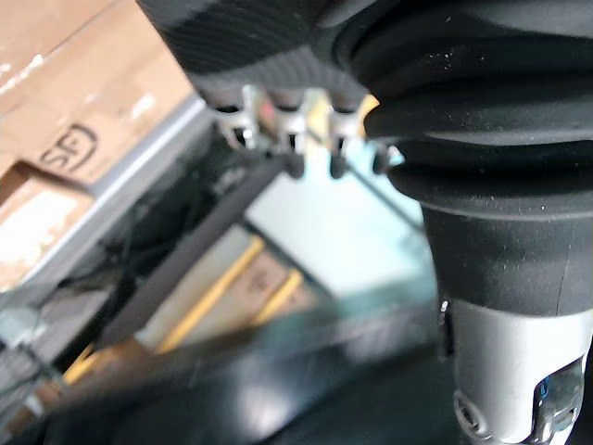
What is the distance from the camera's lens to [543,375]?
6.5cm

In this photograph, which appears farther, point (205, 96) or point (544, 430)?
point (205, 96)

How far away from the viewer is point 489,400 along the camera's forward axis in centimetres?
7.3

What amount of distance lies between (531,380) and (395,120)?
0.068m

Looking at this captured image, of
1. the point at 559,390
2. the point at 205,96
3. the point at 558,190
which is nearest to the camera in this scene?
the point at 558,190

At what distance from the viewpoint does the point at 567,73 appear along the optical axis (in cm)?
4.3

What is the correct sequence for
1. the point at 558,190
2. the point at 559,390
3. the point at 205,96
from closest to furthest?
the point at 558,190
the point at 559,390
the point at 205,96

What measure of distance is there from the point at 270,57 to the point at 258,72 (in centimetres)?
1.0

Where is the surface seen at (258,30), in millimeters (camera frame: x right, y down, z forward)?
(-13, -55, 76)

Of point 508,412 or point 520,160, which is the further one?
point 508,412

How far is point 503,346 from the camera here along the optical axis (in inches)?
2.58

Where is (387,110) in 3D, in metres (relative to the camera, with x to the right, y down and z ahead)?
(0.018, -0.026, 0.061)

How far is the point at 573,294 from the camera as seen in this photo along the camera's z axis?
2.23 inches

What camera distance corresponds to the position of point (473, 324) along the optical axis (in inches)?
2.74

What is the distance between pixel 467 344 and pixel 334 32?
83 mm

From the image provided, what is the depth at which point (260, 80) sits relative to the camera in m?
0.097

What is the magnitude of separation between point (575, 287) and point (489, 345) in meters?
0.022

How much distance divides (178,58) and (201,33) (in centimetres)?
2.3

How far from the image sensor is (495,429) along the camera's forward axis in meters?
0.076

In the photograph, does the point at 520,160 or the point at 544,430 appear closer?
the point at 520,160

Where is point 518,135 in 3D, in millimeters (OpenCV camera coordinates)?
(35, -16, 46)

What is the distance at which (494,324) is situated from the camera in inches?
2.56
